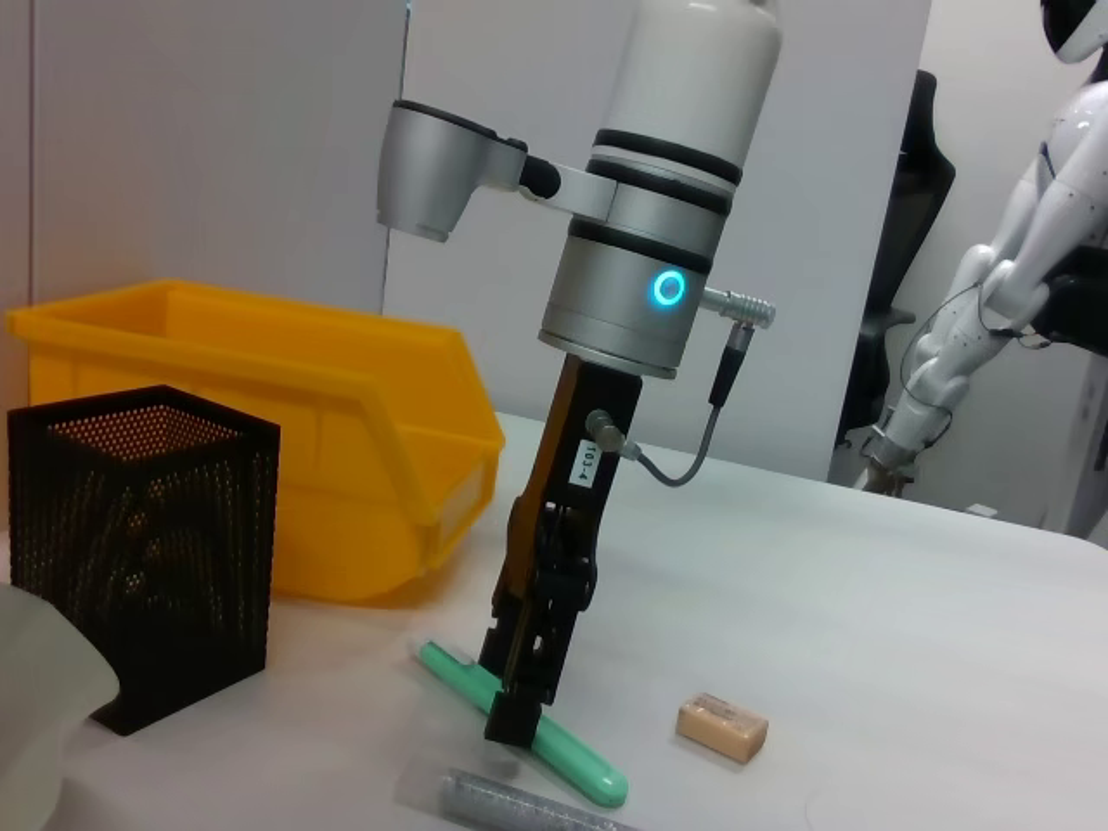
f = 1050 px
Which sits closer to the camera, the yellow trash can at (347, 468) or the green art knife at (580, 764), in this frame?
Looks like the green art knife.
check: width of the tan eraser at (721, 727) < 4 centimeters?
yes
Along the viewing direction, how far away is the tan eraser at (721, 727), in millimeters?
It's roughly 434 millimeters from the lens.
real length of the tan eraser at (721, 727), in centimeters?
Somewhere around 3.6 centimeters.
